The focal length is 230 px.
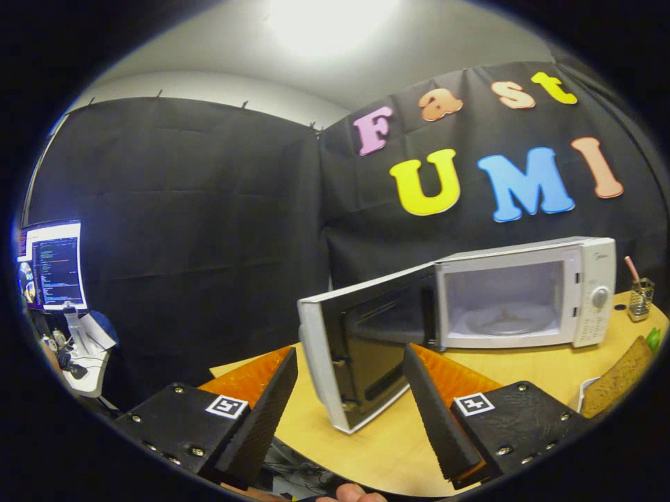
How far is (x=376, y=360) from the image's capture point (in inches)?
10.52

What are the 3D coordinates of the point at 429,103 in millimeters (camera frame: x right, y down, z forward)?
(442, -846, 827)

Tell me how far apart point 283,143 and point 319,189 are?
0.380 meters

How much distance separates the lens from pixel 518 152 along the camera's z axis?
576 millimetres

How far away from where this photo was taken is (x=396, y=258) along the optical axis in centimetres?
99.9

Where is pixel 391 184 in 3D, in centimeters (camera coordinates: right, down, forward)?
(26.1, -36.1, 100.8)

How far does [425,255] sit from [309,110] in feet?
6.433

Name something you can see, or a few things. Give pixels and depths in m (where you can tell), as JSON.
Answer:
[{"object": "monitor", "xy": [52, 265]}, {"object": "door", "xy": [352, 348], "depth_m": 0.231}, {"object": "microwave", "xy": [526, 293], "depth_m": 0.416}, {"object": "bench", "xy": [380, 446]}, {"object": "holder", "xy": [641, 296]}]

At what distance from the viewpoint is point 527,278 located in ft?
1.368

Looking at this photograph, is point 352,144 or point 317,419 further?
point 352,144

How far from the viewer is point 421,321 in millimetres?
404

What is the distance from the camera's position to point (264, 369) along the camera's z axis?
0.353 ft

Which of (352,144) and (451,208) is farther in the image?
(352,144)

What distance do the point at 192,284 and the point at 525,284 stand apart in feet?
3.606

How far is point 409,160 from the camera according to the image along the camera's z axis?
93.8 cm

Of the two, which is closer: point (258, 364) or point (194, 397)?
point (194, 397)

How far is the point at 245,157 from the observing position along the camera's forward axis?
3.221 feet

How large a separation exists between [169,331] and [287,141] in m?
1.233
